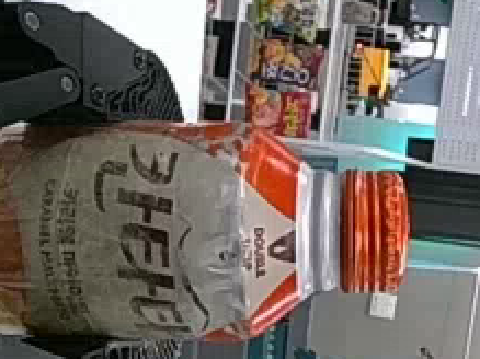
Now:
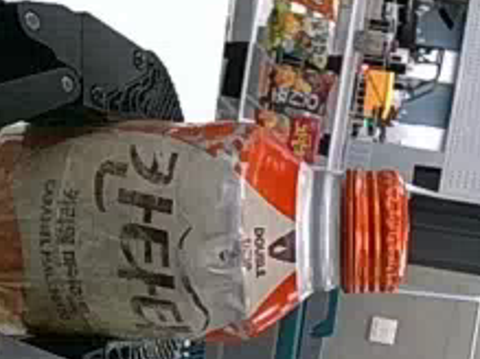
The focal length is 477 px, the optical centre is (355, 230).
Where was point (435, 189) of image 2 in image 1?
[428, 160]
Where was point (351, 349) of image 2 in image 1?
[352, 324]
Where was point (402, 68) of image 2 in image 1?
[397, 46]
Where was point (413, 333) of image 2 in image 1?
[412, 307]
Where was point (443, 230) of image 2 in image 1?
[438, 201]
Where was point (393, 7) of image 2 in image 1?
out of view
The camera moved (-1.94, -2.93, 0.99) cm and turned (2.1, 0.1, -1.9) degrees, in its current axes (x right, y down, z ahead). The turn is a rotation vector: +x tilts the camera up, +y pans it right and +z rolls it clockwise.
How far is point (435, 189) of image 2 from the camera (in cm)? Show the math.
In image 1: (428, 160)
Lens distortion: small
Without the rotation = (428, 160) rotated by (-2.1, -0.1, 1.9) degrees = (429, 180)
Disparity in y = 180 - 189 = -9 px, too small to triangulate
Depth ~ 161.8 cm
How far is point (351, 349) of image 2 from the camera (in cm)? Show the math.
In image 1: (352, 324)
Lens distortion: small
Without the rotation = (352, 324) rotated by (-2.1, -0.1, 1.9) degrees = (348, 342)
Disparity in y = 342 - 349 = -7 px, too small to triangulate
Depth ~ 239.9 cm
